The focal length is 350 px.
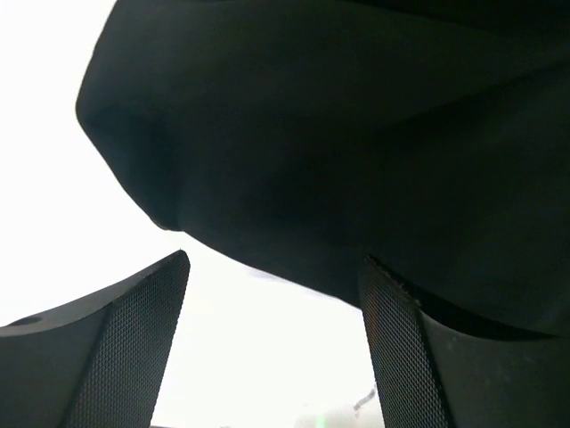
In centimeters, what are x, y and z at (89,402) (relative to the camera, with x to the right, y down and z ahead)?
(-4.3, 4.1, 7.6)

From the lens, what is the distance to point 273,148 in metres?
0.136

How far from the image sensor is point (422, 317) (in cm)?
8.1

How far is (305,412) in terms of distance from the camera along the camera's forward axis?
0.246 metres

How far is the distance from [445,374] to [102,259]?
0.185m

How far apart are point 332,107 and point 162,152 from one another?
0.071 metres

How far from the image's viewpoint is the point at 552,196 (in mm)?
135

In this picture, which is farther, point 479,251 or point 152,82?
point 479,251

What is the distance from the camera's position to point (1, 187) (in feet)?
0.587

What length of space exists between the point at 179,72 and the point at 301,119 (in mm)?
47

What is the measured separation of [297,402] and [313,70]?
216 millimetres

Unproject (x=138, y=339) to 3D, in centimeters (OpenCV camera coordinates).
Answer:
(-4.2, 3.5, 10.1)

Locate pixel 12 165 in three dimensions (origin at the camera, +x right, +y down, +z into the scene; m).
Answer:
(-0.134, -0.026, 0.170)

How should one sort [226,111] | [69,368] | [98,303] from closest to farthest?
1. [69,368]
2. [98,303]
3. [226,111]

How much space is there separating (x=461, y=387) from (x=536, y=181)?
0.106m

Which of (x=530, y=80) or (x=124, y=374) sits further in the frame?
(x=530, y=80)

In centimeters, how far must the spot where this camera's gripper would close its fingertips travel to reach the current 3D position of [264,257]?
1.8

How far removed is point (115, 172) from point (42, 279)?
0.116 metres

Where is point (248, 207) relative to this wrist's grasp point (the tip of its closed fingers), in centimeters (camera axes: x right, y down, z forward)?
(-0.9, -2.1, 0.2)

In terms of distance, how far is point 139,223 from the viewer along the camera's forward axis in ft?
0.581

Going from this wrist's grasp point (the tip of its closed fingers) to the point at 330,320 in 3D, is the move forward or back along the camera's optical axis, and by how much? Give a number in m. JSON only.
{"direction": "forward", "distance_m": 0.045}

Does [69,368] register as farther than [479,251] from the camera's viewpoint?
No

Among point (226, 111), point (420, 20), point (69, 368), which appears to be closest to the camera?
point (69, 368)

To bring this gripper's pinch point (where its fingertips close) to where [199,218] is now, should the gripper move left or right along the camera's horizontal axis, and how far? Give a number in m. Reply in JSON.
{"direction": "left", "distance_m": 0.033}

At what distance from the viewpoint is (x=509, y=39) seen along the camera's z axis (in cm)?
10.8

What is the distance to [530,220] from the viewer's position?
14.2 cm

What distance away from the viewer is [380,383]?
0.372ft
